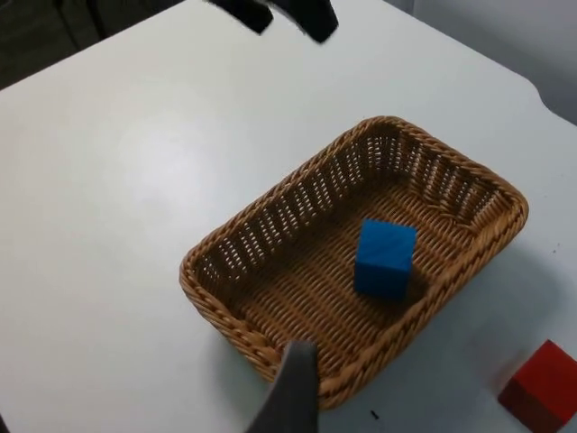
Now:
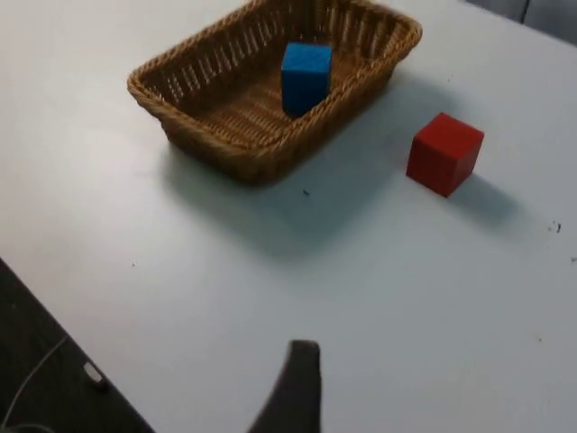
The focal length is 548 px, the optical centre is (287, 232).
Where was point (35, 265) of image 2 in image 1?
out of view
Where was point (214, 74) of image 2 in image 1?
[278, 236]
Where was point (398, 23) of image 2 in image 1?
[497, 191]
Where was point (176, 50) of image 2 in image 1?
[237, 220]
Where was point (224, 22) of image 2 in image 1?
[293, 178]
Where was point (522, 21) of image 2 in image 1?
out of view
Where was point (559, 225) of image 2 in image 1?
out of view
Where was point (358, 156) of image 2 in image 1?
[439, 362]
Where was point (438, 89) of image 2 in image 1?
[539, 264]
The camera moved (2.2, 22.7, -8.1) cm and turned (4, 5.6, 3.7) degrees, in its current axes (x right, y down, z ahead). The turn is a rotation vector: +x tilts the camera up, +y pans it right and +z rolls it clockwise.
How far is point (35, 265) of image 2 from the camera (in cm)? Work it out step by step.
Same point in image 1: out of view, so can't triangulate
Depth ≈ 49.5 cm
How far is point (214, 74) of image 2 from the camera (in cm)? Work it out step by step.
Same point in image 1: (278, 236)
Lens distortion: small
Corrected for the turn = (278, 236) rotated by (-4, -5.6, -3.7) degrees = (226, 277)
Parallax in y = 277 - 74 = 203 px
Pixels from centre = 277 - 232 = 45 px
Depth = (focal length * move down - pixels from centre * move ahead) / parallax = (548 * 22.7 - 45 * (-8.1)) / 203 = (12439.6 - (-364.5)) / 203 = 12804.1 / 203 = 63.1 cm
